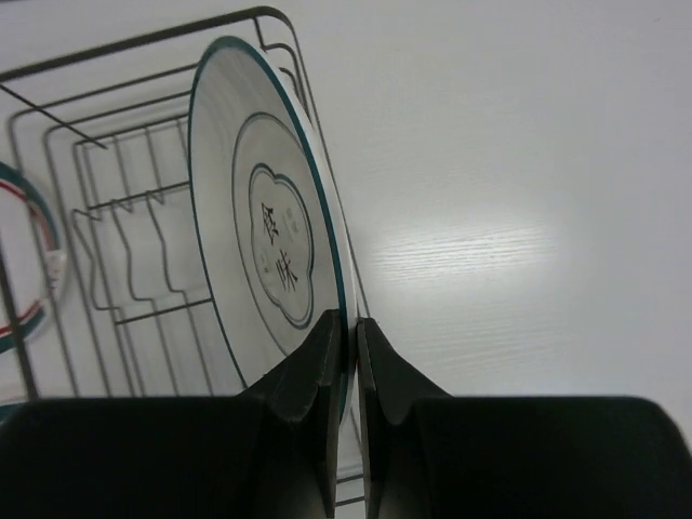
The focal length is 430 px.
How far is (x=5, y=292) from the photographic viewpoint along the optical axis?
402 mm

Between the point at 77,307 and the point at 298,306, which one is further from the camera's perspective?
the point at 77,307

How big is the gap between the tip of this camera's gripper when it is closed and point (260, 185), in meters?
0.098

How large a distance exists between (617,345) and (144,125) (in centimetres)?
50.1

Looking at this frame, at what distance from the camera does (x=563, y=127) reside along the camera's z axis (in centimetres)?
40.7

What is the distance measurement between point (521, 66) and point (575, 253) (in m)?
0.188

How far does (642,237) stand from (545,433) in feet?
1.509

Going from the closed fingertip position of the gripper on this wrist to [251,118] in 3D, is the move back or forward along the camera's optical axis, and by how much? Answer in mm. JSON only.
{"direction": "forward", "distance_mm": 49}

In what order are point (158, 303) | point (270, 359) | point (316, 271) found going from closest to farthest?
1. point (316, 271)
2. point (270, 359)
3. point (158, 303)

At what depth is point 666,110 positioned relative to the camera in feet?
1.338

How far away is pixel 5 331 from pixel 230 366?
8.59 inches

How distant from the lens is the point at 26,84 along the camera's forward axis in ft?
1.337

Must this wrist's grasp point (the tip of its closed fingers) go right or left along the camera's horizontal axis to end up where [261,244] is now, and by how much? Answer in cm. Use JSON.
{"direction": "left", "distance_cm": 4.7}

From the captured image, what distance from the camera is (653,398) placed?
1.319 ft

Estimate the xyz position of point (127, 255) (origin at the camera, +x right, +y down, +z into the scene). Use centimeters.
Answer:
(-21.7, -0.9, 40.4)

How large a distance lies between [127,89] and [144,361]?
0.863ft

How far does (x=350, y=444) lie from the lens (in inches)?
15.90

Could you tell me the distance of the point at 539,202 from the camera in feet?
1.334

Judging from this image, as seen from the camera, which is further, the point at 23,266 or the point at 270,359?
the point at 23,266

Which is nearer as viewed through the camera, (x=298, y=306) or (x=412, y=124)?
(x=298, y=306)

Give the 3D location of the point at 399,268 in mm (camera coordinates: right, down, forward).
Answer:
(43, 4, 406)

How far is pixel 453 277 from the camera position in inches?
15.99

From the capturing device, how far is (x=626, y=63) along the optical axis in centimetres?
40.8

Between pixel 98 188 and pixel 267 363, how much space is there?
0.280 meters

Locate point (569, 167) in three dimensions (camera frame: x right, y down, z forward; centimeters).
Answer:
(20.7, -9.4, 40.7)

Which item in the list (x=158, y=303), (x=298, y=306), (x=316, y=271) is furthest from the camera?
(x=158, y=303)

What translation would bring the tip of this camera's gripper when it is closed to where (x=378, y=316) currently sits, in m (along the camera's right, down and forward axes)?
(0.027, 0.027, 0.257)
